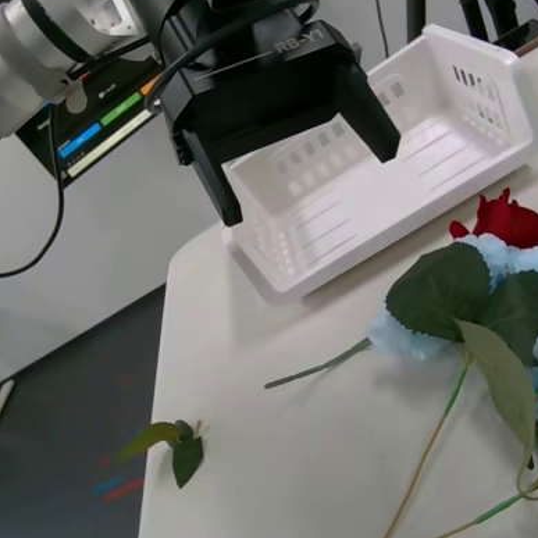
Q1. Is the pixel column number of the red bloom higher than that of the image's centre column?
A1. yes

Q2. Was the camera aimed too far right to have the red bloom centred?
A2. no

